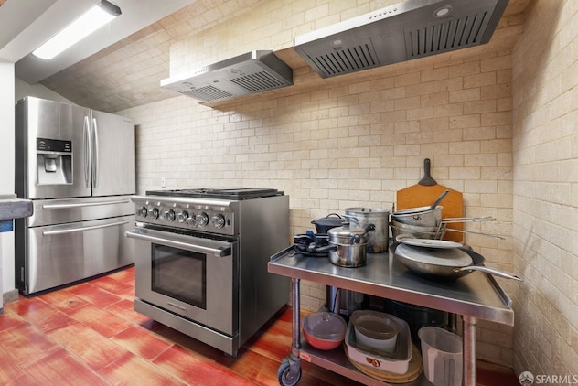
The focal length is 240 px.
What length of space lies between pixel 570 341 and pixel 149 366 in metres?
2.12

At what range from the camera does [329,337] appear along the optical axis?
1402mm

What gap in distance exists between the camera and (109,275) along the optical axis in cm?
296

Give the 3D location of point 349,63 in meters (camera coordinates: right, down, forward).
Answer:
(0.41, -0.87, 1.64)

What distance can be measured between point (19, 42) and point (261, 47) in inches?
80.5

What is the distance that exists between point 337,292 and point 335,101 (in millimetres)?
1485

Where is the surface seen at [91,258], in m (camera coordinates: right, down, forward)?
(-2.25, 0.75, 2.78)

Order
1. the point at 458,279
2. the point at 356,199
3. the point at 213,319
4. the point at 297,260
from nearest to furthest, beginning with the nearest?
the point at 458,279 < the point at 297,260 < the point at 213,319 < the point at 356,199

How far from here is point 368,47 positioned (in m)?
1.43

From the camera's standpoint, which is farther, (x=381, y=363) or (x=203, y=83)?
(x=203, y=83)

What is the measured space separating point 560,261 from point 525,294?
1.53 ft

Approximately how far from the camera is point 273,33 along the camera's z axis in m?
1.74

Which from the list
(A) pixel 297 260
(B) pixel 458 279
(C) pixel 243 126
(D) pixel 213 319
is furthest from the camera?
(C) pixel 243 126

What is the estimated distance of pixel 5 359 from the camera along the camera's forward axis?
5.13ft

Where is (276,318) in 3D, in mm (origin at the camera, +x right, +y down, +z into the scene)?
(-106, 1072, 2082)

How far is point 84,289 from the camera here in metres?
2.58

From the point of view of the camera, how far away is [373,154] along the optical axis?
1881 millimetres

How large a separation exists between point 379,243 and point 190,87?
1.90 metres

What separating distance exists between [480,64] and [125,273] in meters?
4.01

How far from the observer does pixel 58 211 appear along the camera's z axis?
2523 mm

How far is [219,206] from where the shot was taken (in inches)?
61.3

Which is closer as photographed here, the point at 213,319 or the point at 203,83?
the point at 213,319

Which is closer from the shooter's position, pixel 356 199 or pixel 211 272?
pixel 211 272
